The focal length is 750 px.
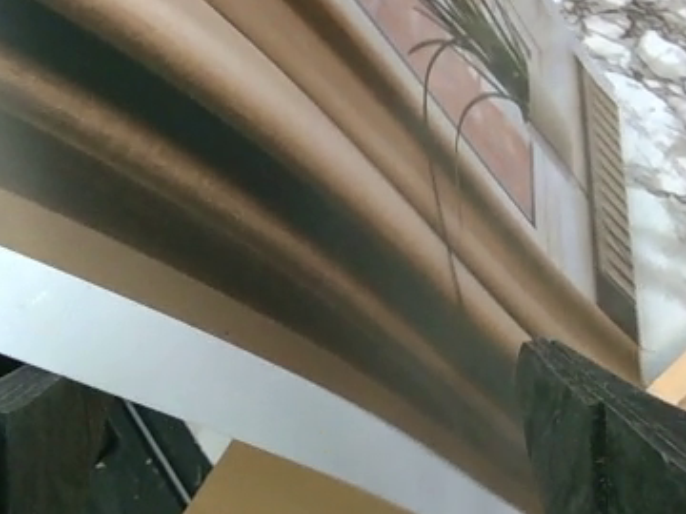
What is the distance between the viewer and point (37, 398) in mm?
113

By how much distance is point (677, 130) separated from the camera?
1.410 feet

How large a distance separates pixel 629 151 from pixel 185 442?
1.035 ft

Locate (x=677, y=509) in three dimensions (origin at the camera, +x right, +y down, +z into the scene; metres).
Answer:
(0.036, 0.027, 0.079)

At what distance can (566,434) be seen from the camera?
0.116 m

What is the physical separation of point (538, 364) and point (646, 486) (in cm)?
4.6

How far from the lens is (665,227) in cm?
40.9

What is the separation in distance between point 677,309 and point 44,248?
352 mm

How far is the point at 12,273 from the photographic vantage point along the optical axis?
0.375 feet

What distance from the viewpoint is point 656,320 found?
1.280ft

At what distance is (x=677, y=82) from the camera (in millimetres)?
442

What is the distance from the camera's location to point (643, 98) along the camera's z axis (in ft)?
1.460

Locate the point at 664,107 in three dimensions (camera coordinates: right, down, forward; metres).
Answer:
(0.188, -0.088, 0.438)

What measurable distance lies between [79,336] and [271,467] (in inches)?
12.60

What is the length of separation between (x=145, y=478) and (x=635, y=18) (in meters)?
0.417

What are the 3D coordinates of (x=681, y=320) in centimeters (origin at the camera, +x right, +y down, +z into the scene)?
(17.5, 3.3, 38.6)

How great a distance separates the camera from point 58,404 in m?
0.121
